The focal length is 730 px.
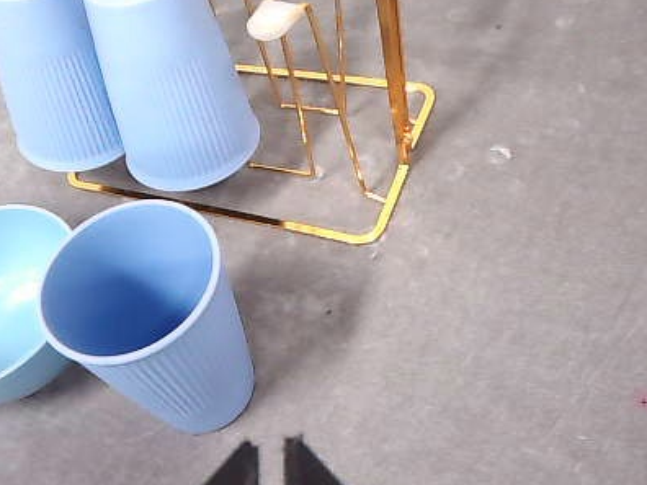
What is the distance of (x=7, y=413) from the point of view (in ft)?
1.313

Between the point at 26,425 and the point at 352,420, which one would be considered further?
the point at 26,425

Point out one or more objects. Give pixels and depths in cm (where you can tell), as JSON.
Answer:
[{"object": "ribbed blue cup", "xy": [151, 314], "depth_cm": 36.6}, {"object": "gold wire cupboard", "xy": [381, 46]}]

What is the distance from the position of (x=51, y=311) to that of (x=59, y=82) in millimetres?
157

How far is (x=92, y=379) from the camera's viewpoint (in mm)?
404

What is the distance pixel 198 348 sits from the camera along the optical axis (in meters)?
0.301

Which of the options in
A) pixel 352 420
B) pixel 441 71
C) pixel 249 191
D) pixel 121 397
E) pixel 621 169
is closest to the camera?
pixel 352 420

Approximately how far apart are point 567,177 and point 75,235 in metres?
0.269

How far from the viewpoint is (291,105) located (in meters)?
0.504

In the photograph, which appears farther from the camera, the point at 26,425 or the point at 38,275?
the point at 38,275

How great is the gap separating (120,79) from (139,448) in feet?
0.629

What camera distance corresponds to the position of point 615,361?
35.7 centimetres

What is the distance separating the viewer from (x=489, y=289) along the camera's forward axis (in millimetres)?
392

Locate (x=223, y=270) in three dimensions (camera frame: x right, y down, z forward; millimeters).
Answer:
(-42, 12, 308)

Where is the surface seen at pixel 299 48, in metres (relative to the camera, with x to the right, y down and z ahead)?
(-0.017, -0.139, 0.537)

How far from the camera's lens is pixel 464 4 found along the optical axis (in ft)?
1.734

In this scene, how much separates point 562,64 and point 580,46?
18 millimetres

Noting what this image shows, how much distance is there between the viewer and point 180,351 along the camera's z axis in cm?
29.3
